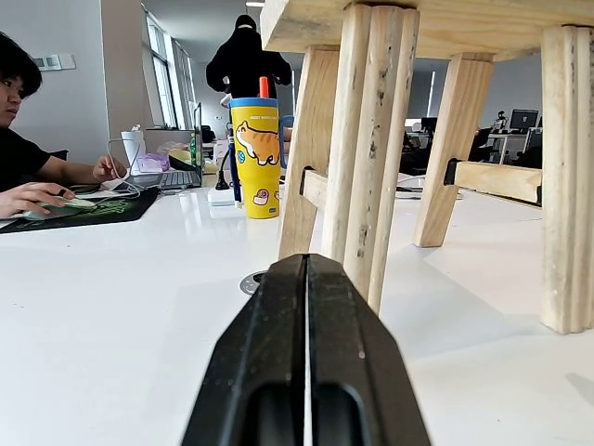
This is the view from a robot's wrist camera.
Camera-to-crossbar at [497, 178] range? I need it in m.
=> 0.244 meters
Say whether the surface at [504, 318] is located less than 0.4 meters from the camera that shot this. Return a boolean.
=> True
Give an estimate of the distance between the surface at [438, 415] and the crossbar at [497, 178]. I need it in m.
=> 0.199 meters
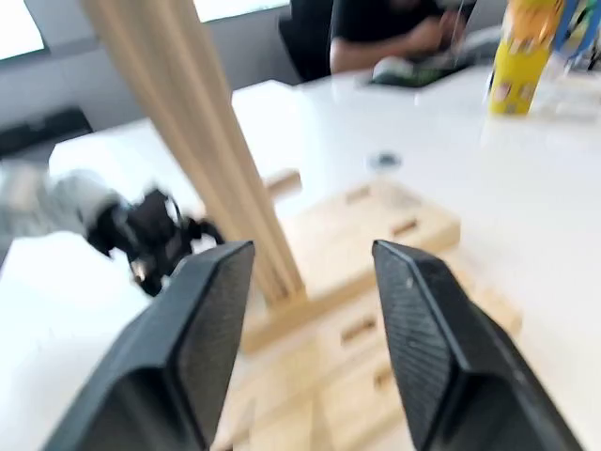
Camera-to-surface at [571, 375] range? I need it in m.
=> 0.174 meters
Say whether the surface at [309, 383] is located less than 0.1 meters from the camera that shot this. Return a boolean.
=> False
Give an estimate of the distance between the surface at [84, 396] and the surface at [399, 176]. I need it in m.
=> 0.428 meters
